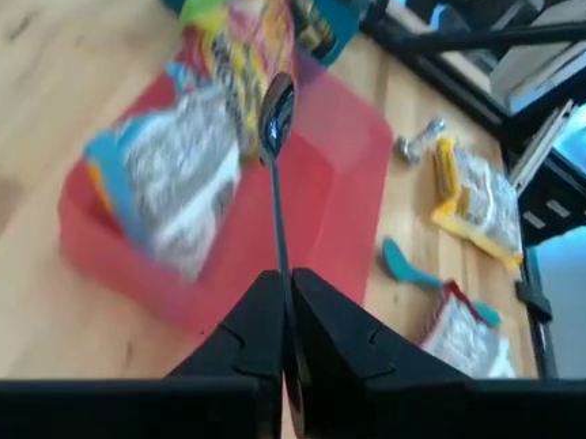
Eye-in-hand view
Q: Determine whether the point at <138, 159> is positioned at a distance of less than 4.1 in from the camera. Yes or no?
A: no
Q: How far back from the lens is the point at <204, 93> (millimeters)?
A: The point at <204, 93> sits 267 mm from the camera.
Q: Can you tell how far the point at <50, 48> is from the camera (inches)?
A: Measured from the camera, the point at <50, 48> is 12.4 in away.
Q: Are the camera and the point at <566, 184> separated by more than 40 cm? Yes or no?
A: yes
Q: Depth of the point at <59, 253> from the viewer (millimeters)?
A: From the lens, the point at <59, 253> is about 251 mm away.
